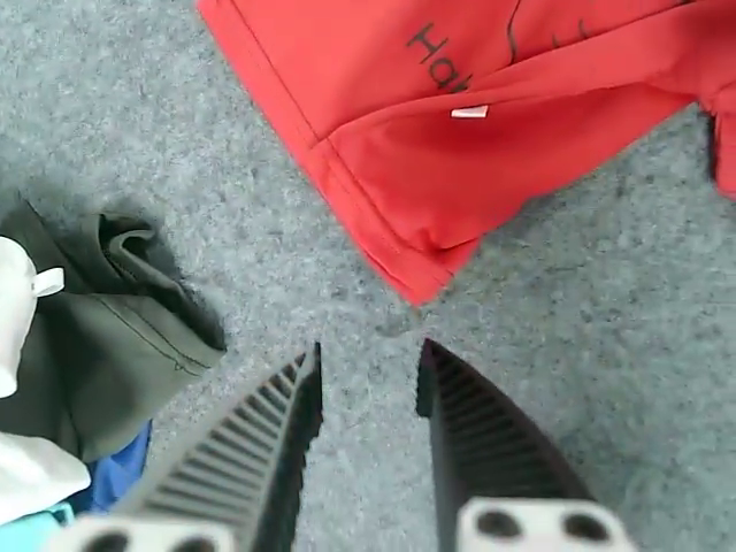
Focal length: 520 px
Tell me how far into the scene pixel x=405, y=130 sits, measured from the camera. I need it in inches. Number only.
9.5
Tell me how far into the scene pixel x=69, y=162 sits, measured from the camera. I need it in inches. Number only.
10.1
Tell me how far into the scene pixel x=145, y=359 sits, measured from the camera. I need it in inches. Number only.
9.7
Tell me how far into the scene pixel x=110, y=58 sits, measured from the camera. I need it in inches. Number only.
9.8
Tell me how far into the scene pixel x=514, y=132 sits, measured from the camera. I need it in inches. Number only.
9.3
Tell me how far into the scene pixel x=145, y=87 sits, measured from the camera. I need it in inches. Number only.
9.8
